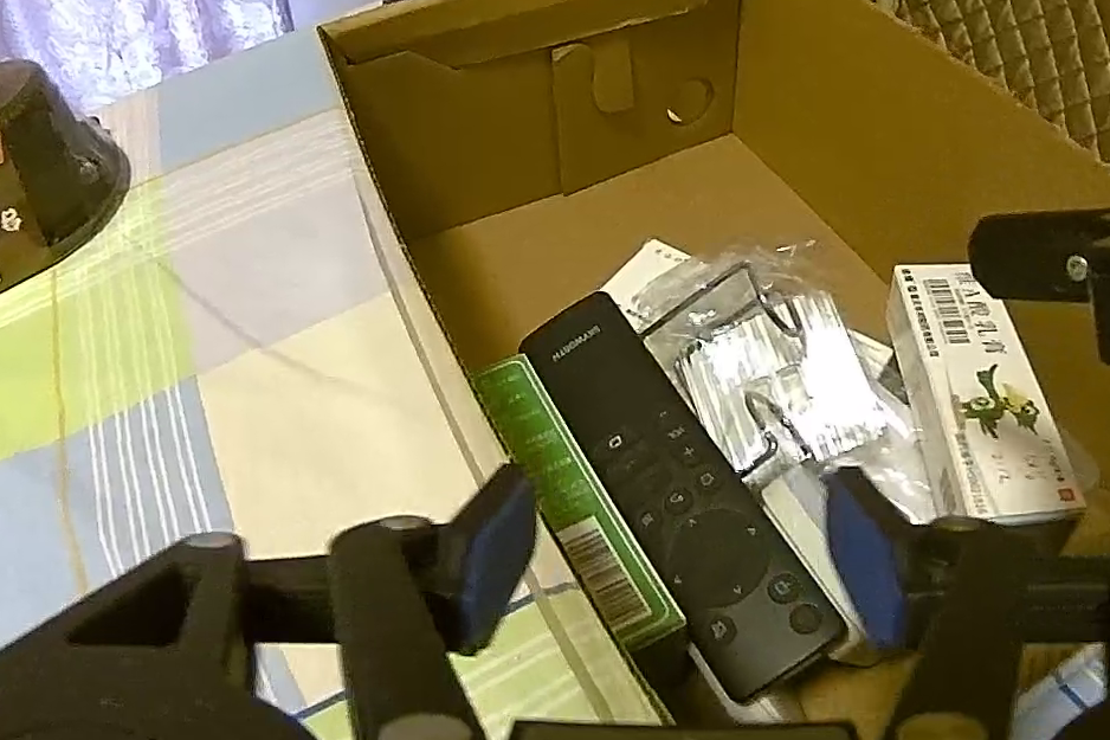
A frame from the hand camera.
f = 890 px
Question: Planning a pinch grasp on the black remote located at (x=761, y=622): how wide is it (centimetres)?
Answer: 3.6 centimetres.

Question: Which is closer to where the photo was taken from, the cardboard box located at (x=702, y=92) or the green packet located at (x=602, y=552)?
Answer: The green packet.

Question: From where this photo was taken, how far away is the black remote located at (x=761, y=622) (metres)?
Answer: 0.235 metres.

